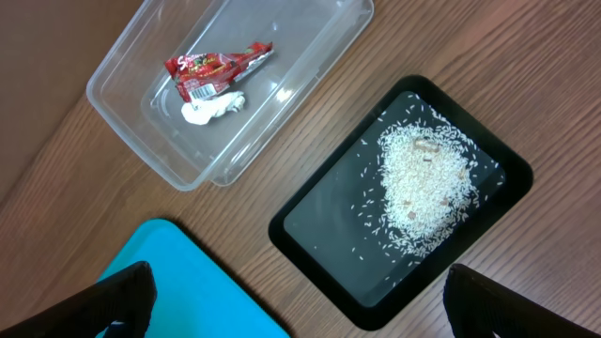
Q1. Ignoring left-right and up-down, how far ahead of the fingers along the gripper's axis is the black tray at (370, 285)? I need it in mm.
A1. approx. 233mm

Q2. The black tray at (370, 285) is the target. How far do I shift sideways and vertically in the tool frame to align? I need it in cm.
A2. right 10cm, down 24cm

